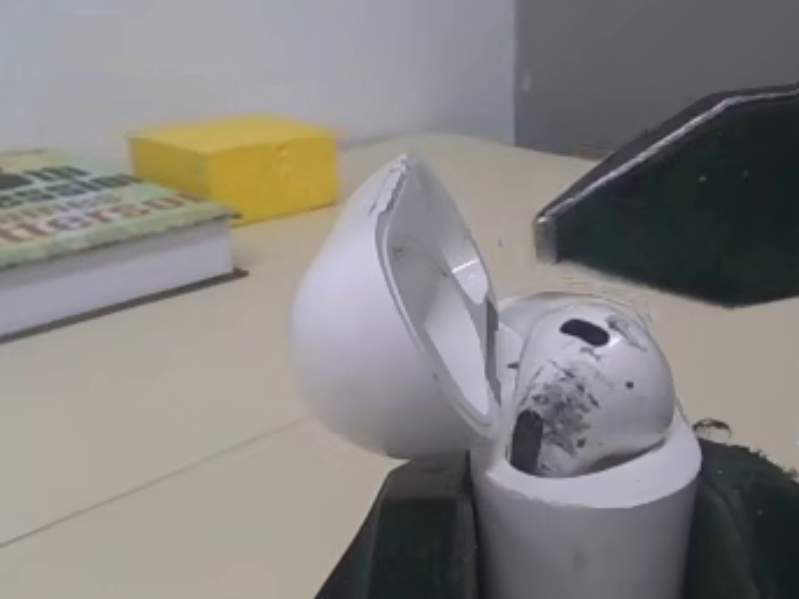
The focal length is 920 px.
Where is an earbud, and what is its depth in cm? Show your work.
Location: (595, 385)
Opposite edges: (515, 389), (672, 389)
Span in pixels = 672 - 515 = 157 px
Real span ≈ 1.4 cm
Depth = focal length × real span / span in pixels = 920 × 1.4 / 157 = 8.2 cm
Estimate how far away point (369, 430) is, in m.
0.079
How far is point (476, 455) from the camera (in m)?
0.079
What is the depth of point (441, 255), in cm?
8.6
